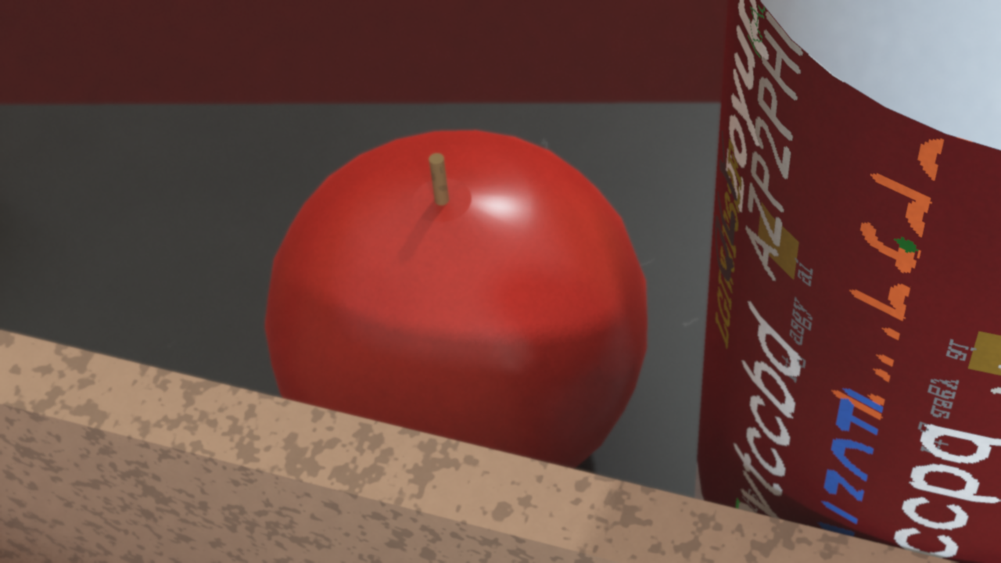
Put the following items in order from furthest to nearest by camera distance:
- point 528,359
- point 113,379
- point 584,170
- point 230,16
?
point 230,16 > point 584,170 > point 528,359 > point 113,379

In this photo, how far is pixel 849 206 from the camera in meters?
0.168

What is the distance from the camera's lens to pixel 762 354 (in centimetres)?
20.2

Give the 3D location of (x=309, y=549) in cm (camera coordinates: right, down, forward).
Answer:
(-2.9, 4.1, 23.6)

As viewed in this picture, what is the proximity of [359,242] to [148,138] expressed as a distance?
128 millimetres

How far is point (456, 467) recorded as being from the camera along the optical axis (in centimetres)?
21.9

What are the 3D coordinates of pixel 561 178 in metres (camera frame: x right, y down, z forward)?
(0.011, -0.018, 0.275)

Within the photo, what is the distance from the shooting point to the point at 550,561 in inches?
8.42

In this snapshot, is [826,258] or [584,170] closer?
[826,258]

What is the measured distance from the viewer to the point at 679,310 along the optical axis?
0.329m

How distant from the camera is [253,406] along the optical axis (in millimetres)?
228

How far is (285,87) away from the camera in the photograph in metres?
0.743

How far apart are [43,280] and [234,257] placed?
43 mm

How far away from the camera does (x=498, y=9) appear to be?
698 mm

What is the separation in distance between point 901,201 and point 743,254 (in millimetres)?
36

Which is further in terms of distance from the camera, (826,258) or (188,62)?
(188,62)

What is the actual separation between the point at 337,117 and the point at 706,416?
0.537ft

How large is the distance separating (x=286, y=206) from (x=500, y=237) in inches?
4.23

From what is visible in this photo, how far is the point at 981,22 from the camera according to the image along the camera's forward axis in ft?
0.459

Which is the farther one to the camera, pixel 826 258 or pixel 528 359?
pixel 528 359

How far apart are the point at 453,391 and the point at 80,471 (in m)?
0.061

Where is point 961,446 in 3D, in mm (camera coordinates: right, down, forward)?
(56, 20, 187)

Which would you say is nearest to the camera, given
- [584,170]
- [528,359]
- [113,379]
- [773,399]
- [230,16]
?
[773,399]
